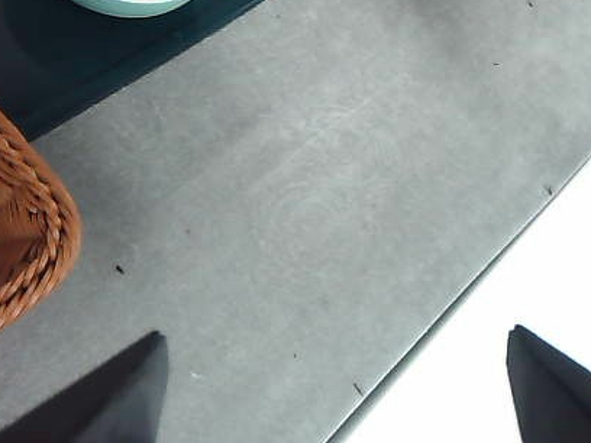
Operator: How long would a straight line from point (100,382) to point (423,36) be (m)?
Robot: The estimated distance from point (423,36) to point (100,382) is 0.435 metres.
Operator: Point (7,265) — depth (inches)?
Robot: Point (7,265) appears at a camera distance of 12.5 inches.
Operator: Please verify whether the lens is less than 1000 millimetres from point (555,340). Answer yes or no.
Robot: Yes.
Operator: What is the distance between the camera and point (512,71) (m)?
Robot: Along the camera's viewing axis, point (512,71) is 0.509 metres out.
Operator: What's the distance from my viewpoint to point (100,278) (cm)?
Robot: The camera is separated from point (100,278) by 37.0 centimetres.
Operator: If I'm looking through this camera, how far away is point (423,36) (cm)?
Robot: Point (423,36) sits 48.6 centimetres from the camera.
